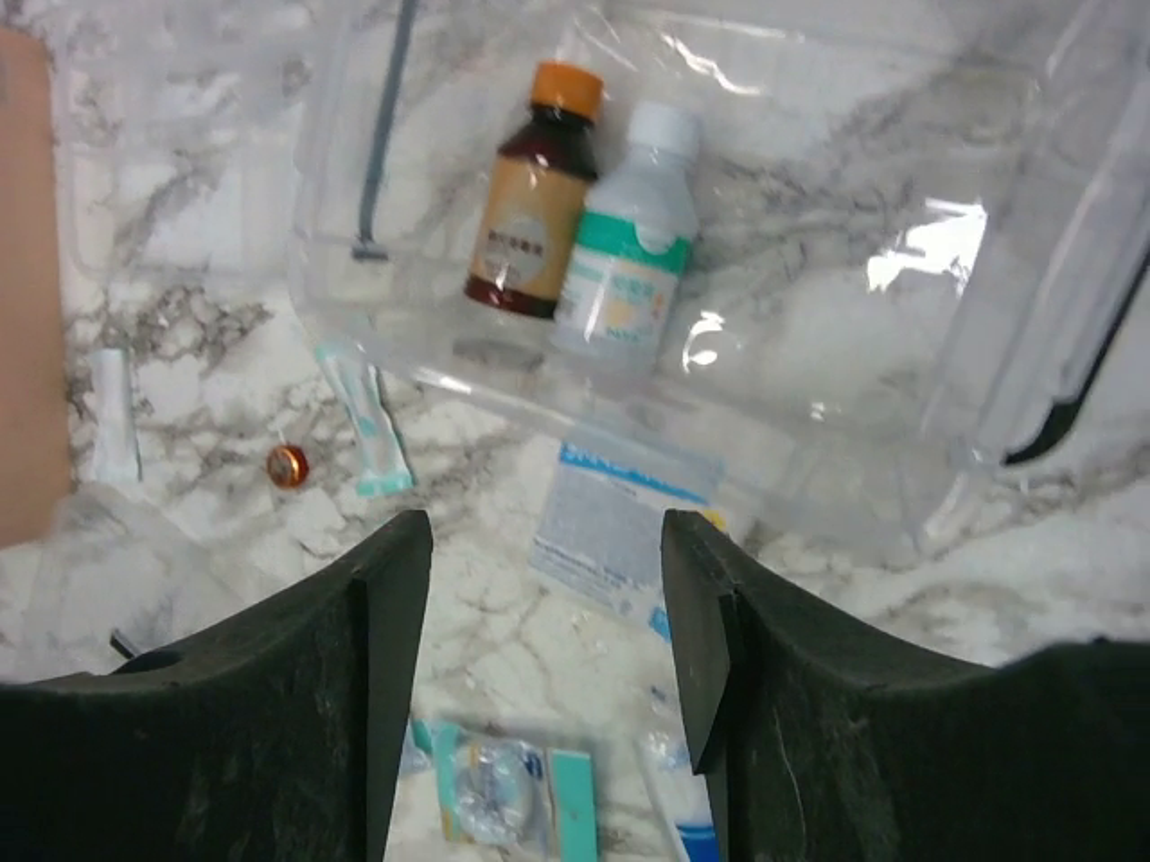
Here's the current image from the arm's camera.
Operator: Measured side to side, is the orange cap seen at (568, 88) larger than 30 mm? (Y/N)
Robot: N.
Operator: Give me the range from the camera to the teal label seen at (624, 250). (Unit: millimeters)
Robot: About 265 mm.
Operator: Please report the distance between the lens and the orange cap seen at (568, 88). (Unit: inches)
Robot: About 10.8 in.
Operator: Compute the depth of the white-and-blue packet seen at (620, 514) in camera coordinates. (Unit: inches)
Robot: About 12.3 in.
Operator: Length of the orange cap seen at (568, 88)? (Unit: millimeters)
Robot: About 26 mm.
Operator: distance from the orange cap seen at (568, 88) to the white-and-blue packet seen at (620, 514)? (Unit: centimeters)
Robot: About 17.6 cm.
